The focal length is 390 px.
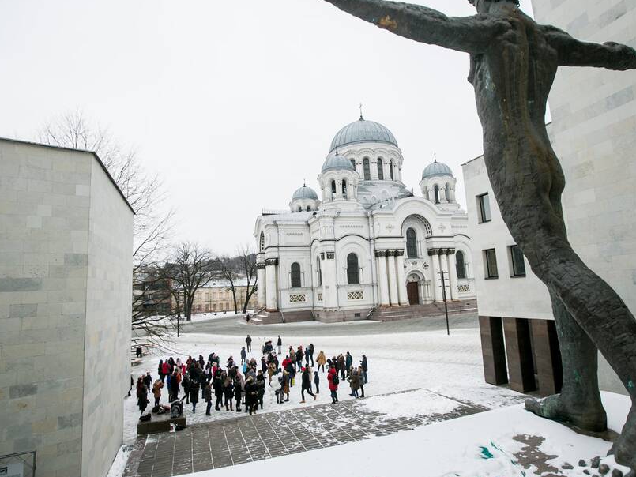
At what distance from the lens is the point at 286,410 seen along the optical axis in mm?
11760

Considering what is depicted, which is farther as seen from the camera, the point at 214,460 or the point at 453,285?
the point at 453,285

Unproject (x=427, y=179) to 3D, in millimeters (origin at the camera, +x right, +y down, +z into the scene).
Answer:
(13726, -7311, 47813)

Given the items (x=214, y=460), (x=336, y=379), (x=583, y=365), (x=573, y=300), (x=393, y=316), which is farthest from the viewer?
(x=393, y=316)

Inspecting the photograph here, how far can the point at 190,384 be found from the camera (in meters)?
13.2

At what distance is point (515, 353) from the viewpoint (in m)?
12.1

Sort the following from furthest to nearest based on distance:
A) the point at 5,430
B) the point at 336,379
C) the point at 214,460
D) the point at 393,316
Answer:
the point at 393,316 → the point at 336,379 → the point at 214,460 → the point at 5,430

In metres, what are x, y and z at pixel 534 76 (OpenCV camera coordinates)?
(2.24, -1.67, 3.91)

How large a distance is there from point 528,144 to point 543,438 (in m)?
2.80

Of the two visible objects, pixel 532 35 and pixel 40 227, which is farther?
pixel 40 227

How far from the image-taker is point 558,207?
3.82 m

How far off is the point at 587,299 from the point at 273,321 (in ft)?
125

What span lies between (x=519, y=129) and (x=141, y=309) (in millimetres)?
18584

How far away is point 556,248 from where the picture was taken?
340 cm

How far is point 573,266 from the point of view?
128 inches

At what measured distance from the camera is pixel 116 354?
974 centimetres

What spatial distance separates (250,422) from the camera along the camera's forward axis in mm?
10750

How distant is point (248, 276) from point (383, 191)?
24684 mm

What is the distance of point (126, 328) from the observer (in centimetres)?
1105

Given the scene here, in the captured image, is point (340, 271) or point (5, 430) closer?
point (5, 430)

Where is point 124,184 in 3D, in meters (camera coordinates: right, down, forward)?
(-9.13, -2.56, 18.72)

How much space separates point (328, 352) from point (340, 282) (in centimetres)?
1685

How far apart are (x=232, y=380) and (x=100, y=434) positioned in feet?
19.7
